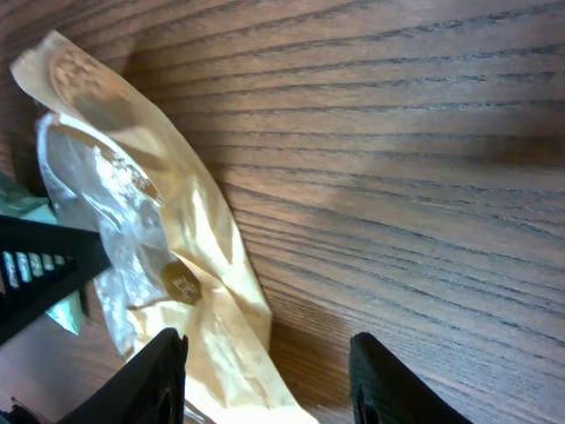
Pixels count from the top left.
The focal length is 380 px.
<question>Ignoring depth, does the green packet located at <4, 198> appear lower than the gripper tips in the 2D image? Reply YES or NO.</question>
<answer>NO</answer>
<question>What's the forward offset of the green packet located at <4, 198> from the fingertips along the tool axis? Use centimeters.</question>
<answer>13.8 centimeters</answer>
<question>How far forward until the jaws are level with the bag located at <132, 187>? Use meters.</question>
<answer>0.084 meters</answer>
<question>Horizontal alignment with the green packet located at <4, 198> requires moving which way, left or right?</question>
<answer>Left</answer>
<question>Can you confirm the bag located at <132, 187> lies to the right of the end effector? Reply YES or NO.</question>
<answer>NO</answer>
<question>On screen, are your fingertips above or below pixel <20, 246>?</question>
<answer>Below</answer>
